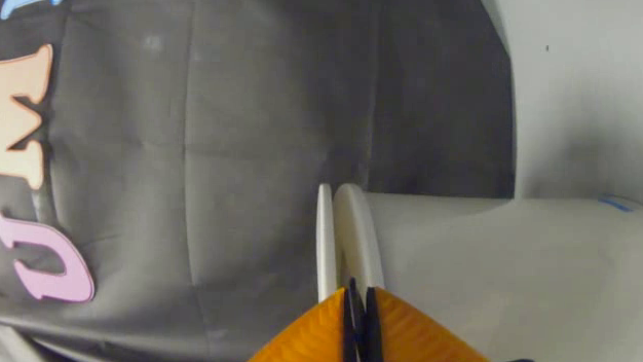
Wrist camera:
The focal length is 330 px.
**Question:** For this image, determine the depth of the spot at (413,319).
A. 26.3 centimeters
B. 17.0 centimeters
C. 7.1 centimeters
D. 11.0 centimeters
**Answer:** D

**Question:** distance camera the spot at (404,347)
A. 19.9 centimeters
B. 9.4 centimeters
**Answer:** B

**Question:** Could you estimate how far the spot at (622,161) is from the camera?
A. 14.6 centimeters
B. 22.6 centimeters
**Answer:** B

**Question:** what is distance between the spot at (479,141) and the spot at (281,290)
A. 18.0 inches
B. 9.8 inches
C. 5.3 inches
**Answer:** A

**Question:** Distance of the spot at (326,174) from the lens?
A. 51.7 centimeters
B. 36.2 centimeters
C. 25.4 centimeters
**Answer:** A

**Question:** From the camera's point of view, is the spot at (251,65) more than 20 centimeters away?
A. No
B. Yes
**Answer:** B

